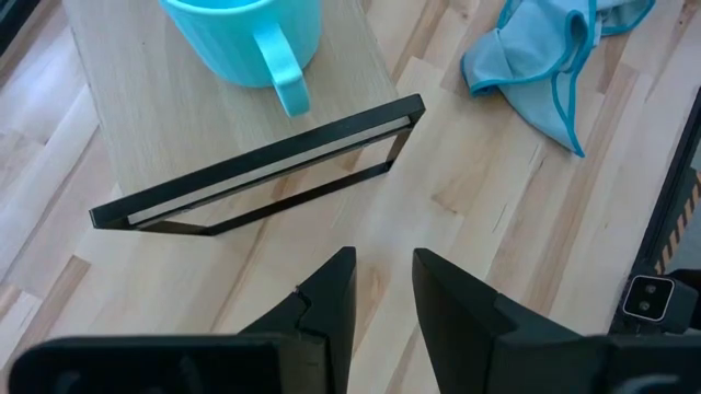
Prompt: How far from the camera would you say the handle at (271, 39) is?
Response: 16.4 cm

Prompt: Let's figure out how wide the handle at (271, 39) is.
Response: 1.3 cm

